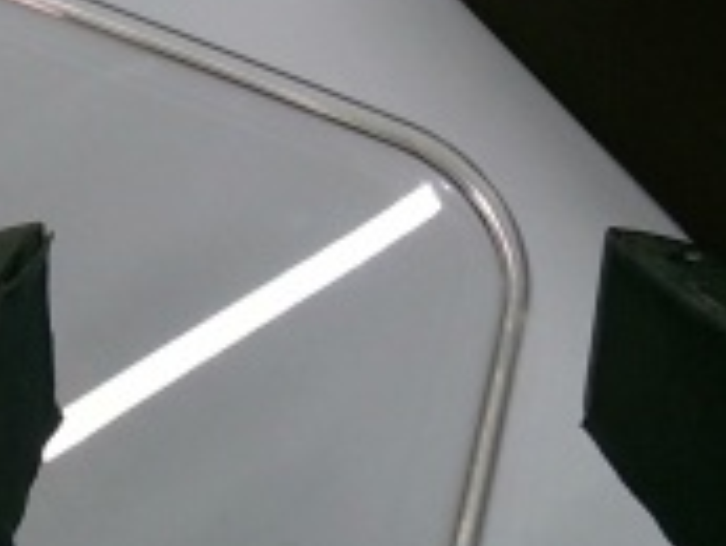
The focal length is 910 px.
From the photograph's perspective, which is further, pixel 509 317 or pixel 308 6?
pixel 308 6

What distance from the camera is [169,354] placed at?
19.8cm

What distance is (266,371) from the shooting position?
0.664ft

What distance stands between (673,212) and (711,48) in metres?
0.05

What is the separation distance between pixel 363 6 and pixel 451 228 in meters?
0.07

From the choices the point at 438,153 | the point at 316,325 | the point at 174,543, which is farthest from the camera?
the point at 438,153

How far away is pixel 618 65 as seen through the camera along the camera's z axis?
240 millimetres

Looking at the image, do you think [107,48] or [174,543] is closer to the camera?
[174,543]

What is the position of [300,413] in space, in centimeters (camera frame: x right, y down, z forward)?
(-1.4, 3.1, 20.0)

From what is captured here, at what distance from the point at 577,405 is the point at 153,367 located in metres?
0.10

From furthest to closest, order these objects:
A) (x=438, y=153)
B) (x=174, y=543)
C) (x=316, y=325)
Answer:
(x=438, y=153) → (x=316, y=325) → (x=174, y=543)

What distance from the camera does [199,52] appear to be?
0.781ft

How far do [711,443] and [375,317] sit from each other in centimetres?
13.4

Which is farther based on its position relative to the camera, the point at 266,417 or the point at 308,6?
the point at 308,6

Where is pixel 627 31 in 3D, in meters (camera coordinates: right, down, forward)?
(0.065, -0.060, 0.234)

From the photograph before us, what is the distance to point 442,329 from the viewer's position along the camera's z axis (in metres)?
0.22

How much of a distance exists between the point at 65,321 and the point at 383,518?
8.1 cm

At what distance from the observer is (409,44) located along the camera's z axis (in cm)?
25.8

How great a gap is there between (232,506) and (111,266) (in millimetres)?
60

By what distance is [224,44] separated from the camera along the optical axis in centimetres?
24.2

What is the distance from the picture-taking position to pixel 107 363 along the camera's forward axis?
0.635 feet

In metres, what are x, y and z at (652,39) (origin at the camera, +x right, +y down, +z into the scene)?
(0.069, -0.057, 0.230)

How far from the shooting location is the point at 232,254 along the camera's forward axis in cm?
21.3
